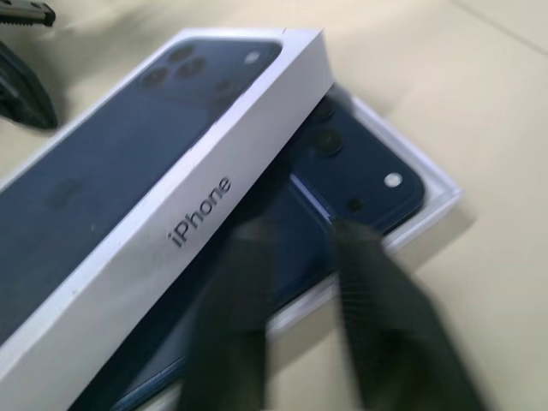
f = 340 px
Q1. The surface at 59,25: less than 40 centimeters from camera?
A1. yes

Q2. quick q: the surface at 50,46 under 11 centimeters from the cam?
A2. no

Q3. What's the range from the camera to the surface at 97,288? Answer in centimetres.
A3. 9.5

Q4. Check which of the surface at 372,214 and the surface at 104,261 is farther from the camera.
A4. surface at 372,214

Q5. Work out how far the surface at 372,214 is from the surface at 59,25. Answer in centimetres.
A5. 29.0

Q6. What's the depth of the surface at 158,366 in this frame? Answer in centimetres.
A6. 10.8

